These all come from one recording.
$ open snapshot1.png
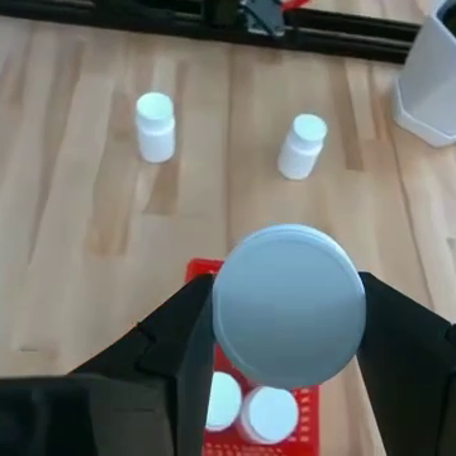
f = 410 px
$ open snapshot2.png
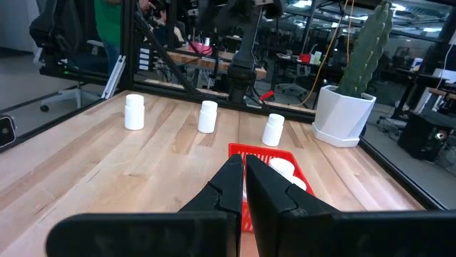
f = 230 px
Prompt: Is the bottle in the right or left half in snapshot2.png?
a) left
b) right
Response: a

